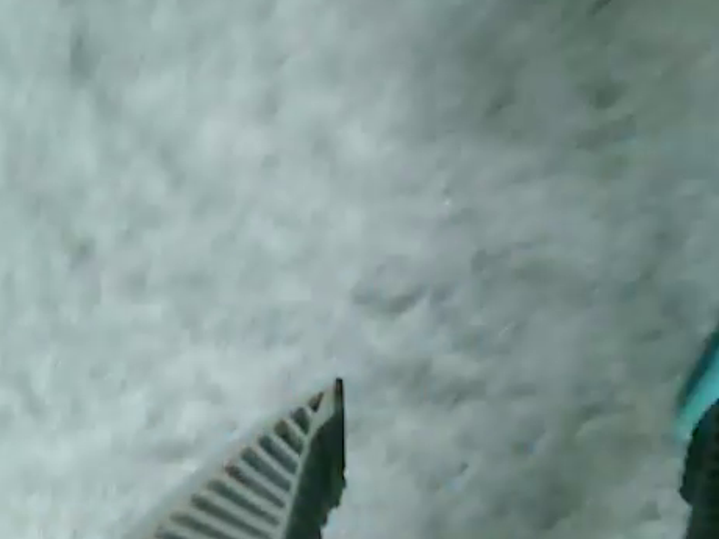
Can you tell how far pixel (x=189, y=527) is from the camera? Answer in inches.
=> 3.6
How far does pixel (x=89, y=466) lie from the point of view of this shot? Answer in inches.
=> 8.3
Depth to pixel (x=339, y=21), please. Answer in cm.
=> 15.5
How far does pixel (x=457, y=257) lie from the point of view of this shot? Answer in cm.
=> 18.1
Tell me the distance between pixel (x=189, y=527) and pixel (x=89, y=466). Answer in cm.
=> 13.4
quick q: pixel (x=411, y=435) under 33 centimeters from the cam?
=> yes
